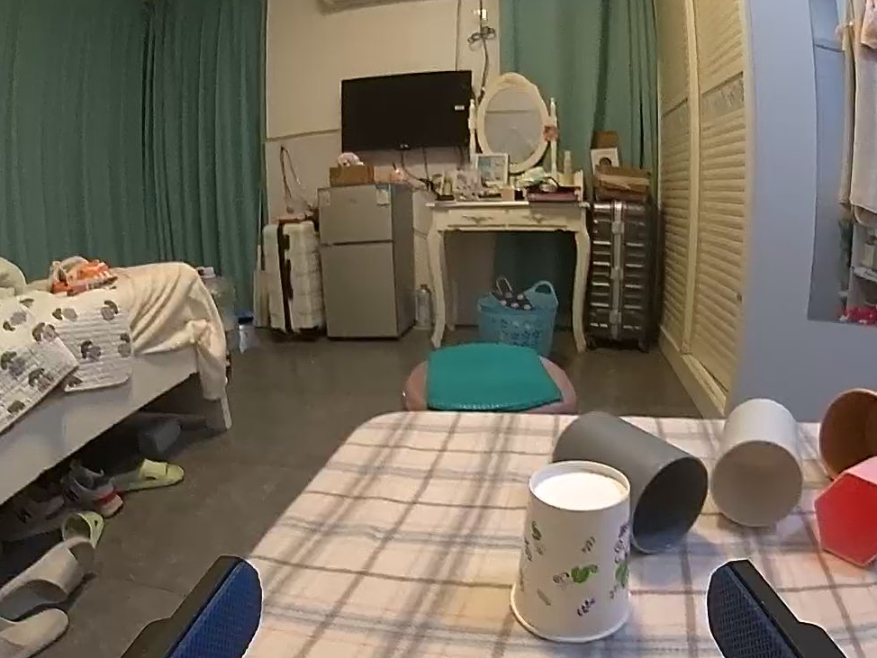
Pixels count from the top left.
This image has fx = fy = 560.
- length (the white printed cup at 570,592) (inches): 4.0
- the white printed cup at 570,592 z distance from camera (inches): 10.8
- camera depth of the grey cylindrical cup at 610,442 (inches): 14.8
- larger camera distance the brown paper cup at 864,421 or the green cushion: green cushion
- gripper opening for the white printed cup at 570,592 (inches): 2.2
